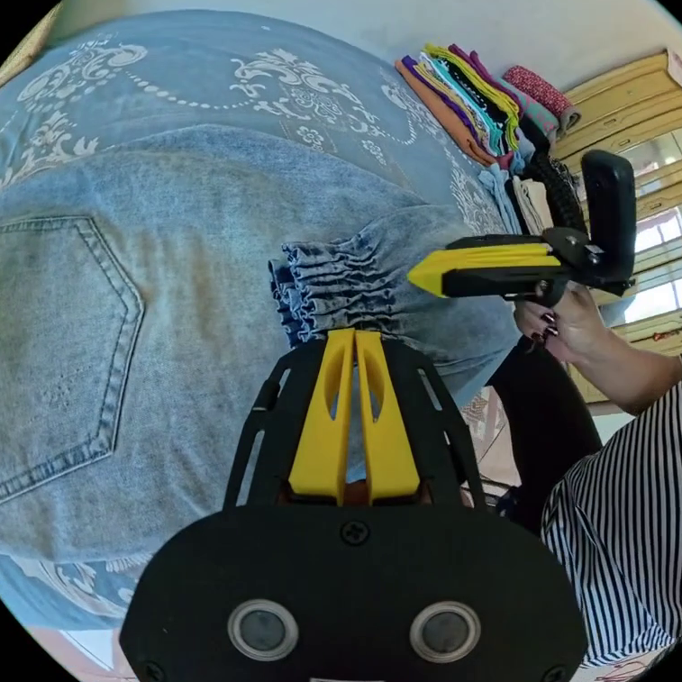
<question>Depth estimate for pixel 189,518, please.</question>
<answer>Its depth is about 5.7 inches.</answer>
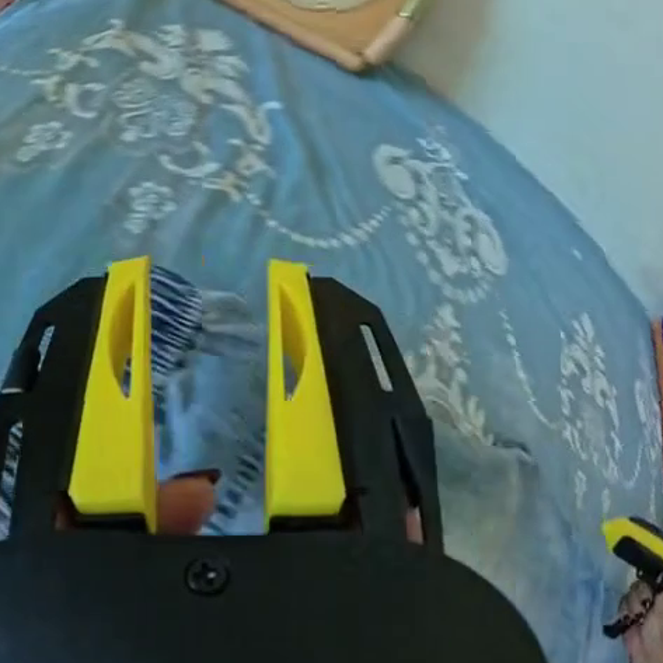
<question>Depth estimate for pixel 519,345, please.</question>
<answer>Its depth is about 25.4 inches.</answer>
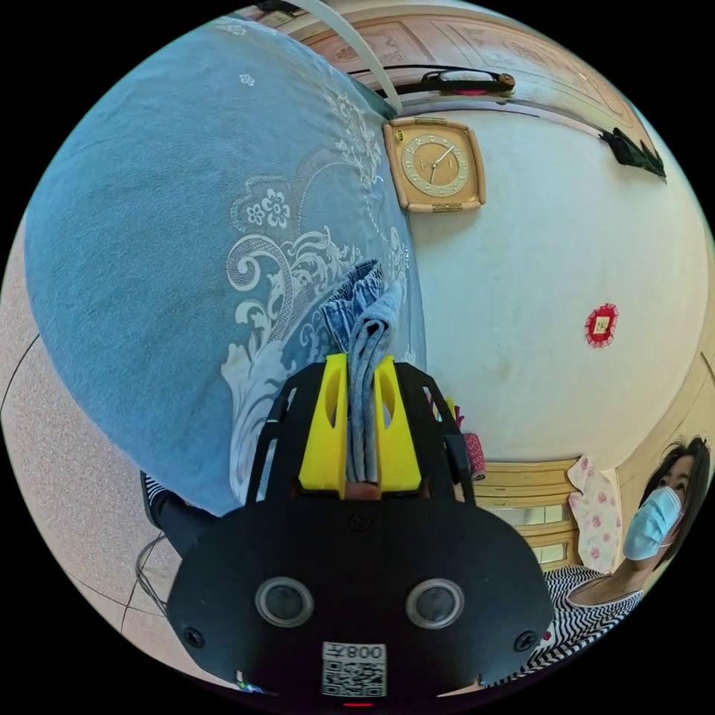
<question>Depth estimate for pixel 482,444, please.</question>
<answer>Its depth is about 75.5 inches.</answer>
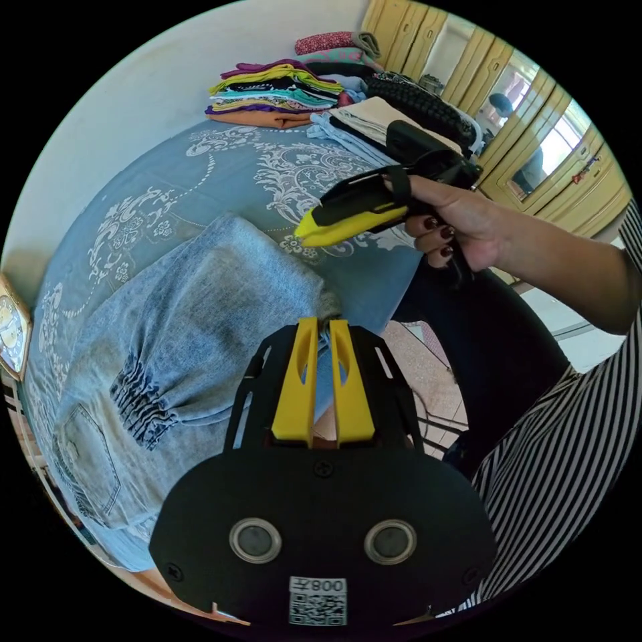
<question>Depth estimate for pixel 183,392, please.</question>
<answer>Its depth is about 8.4 inches.</answer>
